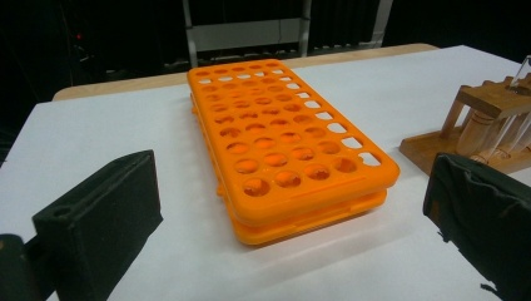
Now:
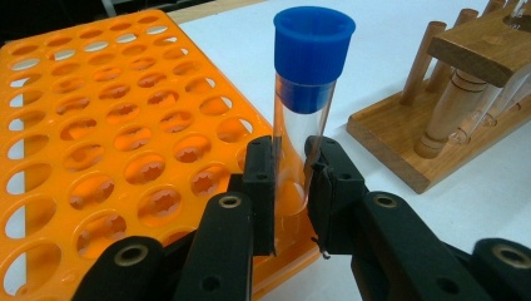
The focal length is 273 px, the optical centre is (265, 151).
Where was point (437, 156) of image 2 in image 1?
hidden
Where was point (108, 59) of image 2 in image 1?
[253, 84]
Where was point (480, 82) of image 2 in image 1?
[489, 118]
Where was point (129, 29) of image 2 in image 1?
[261, 69]
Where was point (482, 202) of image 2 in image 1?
hidden
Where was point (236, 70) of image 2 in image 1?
hidden
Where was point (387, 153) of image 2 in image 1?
[428, 164]
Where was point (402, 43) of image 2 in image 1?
[445, 102]
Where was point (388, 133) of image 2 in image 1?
[429, 152]
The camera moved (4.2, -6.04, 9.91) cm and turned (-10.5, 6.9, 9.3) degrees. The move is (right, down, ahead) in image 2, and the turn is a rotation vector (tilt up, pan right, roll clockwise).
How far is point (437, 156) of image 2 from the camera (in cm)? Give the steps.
In image 1: hidden, so can't triangulate
Estimated depth ≈ 16.5 cm
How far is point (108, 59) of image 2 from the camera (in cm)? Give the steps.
In image 1: (253, 84)
Lens distortion: small
Corrected for the turn = (253, 84) rotated by (10.5, -6.9, -9.3) degrees = (202, 32)
Parallax in x = 202 - 108 = 94 px
Pixels from centre = 202 - 265 = -63 px
Depth = (focal length * move right - pixels from centre * move ahead) / parallax = (273 * 4.2 - (-63) * 9.91) / 94 = (1146.6 - (-624.33)) / 94 = 1770.93 / 94 = 18.8 cm
